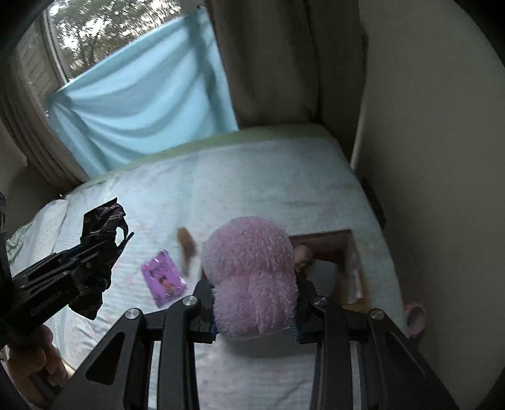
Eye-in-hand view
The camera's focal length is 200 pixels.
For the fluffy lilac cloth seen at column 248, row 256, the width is 0.039 meters.
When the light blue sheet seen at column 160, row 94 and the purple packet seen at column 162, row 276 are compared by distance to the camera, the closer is the purple packet.
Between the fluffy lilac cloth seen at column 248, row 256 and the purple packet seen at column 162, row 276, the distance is 0.488 meters.
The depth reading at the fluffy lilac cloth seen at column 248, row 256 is 0.085 meters.
